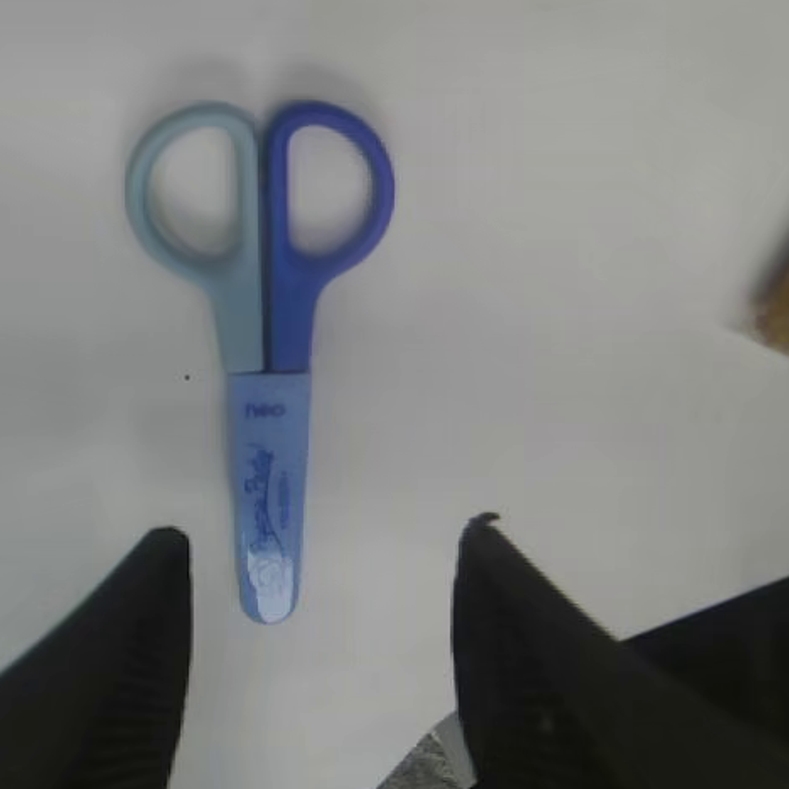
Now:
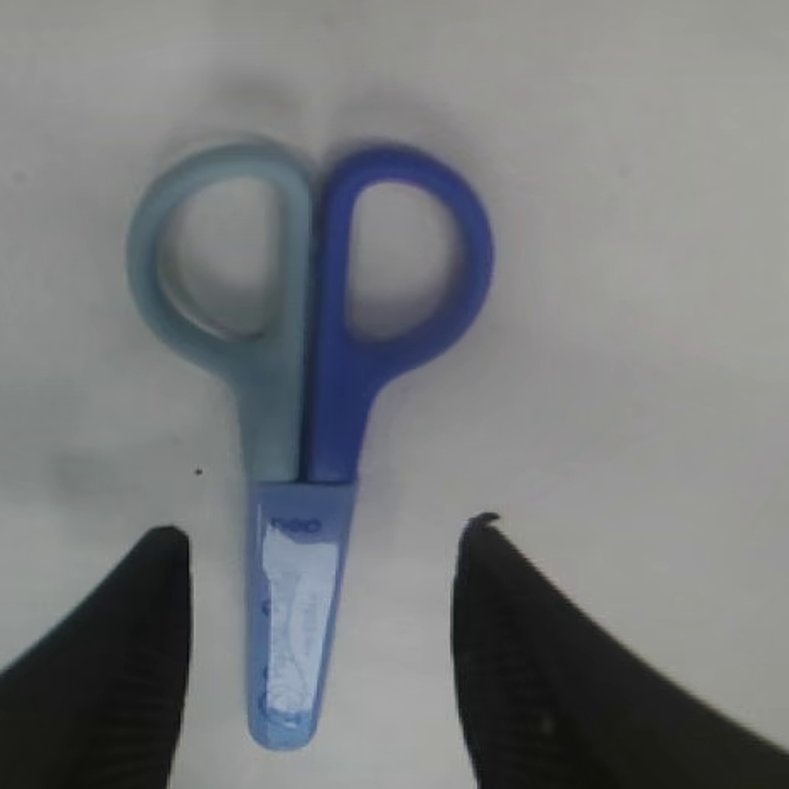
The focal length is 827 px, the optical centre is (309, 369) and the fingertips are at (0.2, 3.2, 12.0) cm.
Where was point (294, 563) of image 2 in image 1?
[266, 444]
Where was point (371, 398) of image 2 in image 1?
[315, 300]
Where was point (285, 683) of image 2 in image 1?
[268, 556]
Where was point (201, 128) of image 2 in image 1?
[169, 98]
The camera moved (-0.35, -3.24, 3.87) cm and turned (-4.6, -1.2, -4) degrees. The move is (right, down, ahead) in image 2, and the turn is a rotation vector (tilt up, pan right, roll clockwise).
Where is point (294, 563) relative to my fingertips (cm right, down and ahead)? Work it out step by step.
In image 1: (266, 444)
Lens distortion: small
With the camera's turn undone = (266, 444) rotated by (4.6, 1.2, 4) degrees = (281, 375)
Disparity in y = 375 - 563 = -188 px
Pixels from centre = 375 - 369 = 6 px
Depth = (focal length * move down - pixels from centre * move ahead) / disparity = (827 * (-3.24) - 6 * 3.87) / (-188) = (-2679.48 - 23.22) / (-188) = -2702.7 / (-188) = 14.4 cm
Right of the camera = (x - centre x) * depth / focal length = (294 - 309) * 14.4 / 827 = -0.3 cm
Down from the camera = (y - centre y) * depth / focal length = (563 - 369) * 14.4 / 827 = 3.4 cm
From the fingertips = (right, down, depth) - fingertips = (-0.3, 3.4, 14.4) - (0.2, 3.2, 12.0) = (-0.5, 0.2, 2.4) cm
Would closing now pinch that exact spot? no
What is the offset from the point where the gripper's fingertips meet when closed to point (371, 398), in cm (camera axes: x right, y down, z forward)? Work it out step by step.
In image 1: (315, 300)
Lens distortion: small
With the camera's turn undone = (315, 300) rotated by (4.6, 1.2, 4) degrees = (340, 234)
Disparity in y = 234 - 398 = -164 px
Pixels from centre = 234 - 369 = -135 px
Depth = (focal length * move down - pixels from centre * move ahead) / disparity = (827 * (-3.24) - (-135) * 3.87) / (-164) = (-2679.48 - (-522.45)) / (-164) = -2157.03 / (-164) = 13.2 cm
Right of the camera = (x - centre x) * depth / focal length = (371 - 309) * 13.2 / 827 = 1.0 cm
Down from the camera = (y - centre y) * depth / focal length = (398 - 369) * 13.2 / 827 = 0.5 cm
From the fingertips = (right, down, depth) - fingertips = (1.0, 0.5, 13.2) - (0.2, 3.2, 12.0) = (0.8, -2.7, 1.2) cm
Would closing now pinch that exact spot? no
